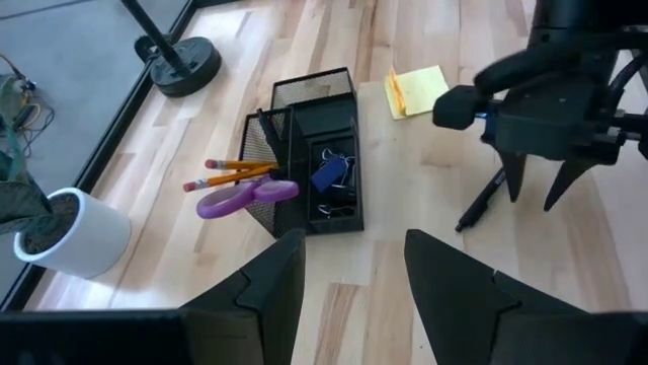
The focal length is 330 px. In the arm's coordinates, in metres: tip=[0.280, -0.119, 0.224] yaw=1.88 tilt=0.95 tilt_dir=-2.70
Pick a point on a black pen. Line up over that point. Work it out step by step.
Black pen: pixel (478, 208)
Spot straight below the gripper: (384, 345)
Gap right in the image ~ 0.107 m
Gap up in the image ~ 0.121 m
Image right, in the arm's axes = (cos(yaw), sin(yaw)) = (cos(1.88), sin(1.88)) = (-0.304, 0.953)
Image up, in the arm's axes = (-sin(yaw), cos(yaw)) = (-0.953, -0.304)
Move = gap right * image right + gap up * image up = 0.107 * (-0.304, 0.953) + 0.121 * (-0.953, -0.304) = (-0.148, 0.065) m
Target = tip + move = (0.280, -0.119) + (-0.148, 0.065) = (0.132, -0.054) m
Length of the move = sqrt((-0.148)**2 + 0.065**2) = 0.162 m
Already lined up (within 0.02 m)? 0.162 >= 0.02, so no
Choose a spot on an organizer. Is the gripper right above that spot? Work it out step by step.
Organizer: pixel (273, 143)
Spot straight below the gripper: (384, 345)
Gap right in the image ~ -0.098 m
Gap up in the image ~ 0.191 m
Image right, in the arm's axes = (cos(yaw), sin(yaw)) = (cos(1.88), sin(1.88)) = (-0.304, 0.953)
Image up, in the arm's axes = (-sin(yaw), cos(yaw)) = (-0.953, -0.304)
Move = gap right * image right + gap up * image up = -0.098 * (-0.304, 0.953) + 0.191 * (-0.953, -0.304) = (-0.152, -0.151) m
Target = tip + move = (0.280, -0.119) + (-0.152, -0.151) = (0.128, -0.270) m
Length of the move = sqrt((-0.152)**2 + (-0.151)**2) = 0.214 m
Lined up (within 0.02 m)? 0.214 >= 0.02, so no
